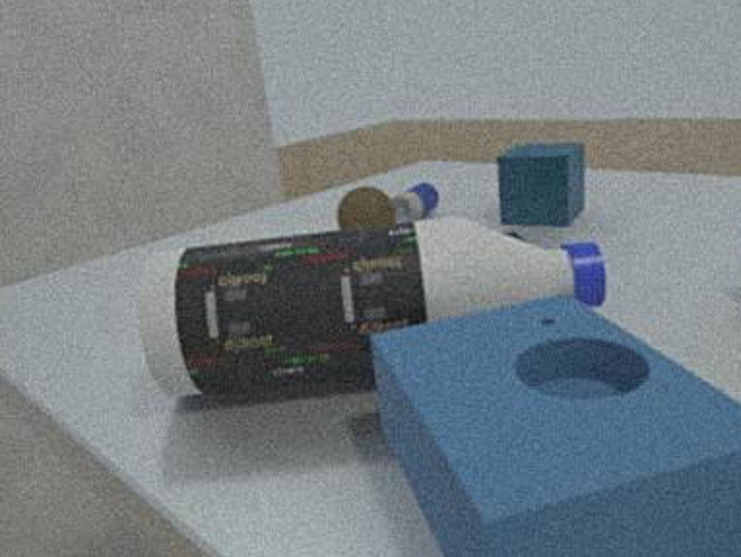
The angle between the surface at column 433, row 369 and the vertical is 90 deg.
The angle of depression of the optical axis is 19 deg.
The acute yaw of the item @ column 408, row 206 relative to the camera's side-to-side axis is 60 deg.
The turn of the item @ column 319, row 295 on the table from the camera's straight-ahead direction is 88 deg.
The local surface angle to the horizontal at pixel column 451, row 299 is 75 deg.
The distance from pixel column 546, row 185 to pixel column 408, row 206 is 10.8 cm.
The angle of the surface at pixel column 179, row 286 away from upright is 48 deg.
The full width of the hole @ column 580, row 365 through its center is 4.0 cm.
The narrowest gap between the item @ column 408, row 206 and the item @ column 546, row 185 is 6.6 cm.
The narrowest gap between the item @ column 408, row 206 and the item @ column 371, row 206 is 2.2 cm.
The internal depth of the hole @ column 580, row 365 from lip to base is 1.5 cm.
